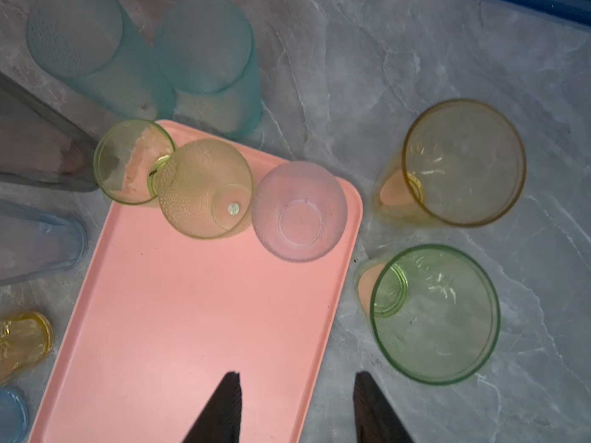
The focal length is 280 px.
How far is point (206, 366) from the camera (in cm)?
31.2
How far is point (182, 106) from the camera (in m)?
0.34
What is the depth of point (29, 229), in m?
0.26
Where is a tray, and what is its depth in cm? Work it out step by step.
Position in the image: (189, 309)
Opposite edges: (78, 298), (319, 368)
Size in pixels = sqrt((319 - 78)^2 + (368 - 298)^2) = 251 px
Real size: about 27.4 cm
Depth = focal length * real size / size in pixels = 280 * 27.4 / 251 = 30.6 cm
